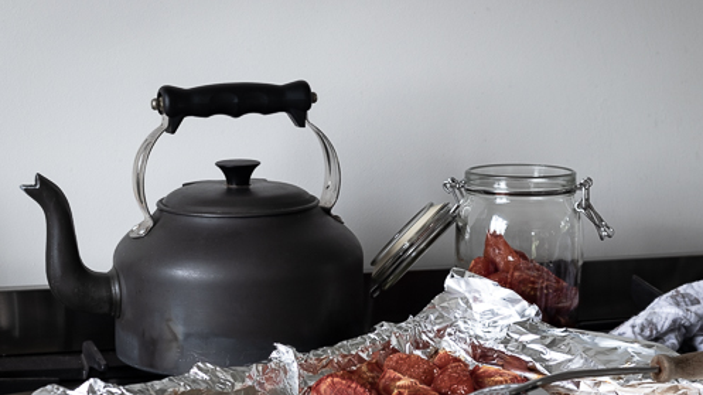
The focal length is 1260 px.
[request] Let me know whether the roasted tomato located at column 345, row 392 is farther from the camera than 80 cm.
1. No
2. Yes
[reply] 2
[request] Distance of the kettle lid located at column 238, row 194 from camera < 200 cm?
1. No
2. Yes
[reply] 2
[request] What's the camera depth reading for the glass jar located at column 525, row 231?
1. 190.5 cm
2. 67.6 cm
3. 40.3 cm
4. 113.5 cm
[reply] 4
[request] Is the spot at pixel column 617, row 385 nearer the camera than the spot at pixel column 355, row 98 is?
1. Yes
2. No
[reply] 1
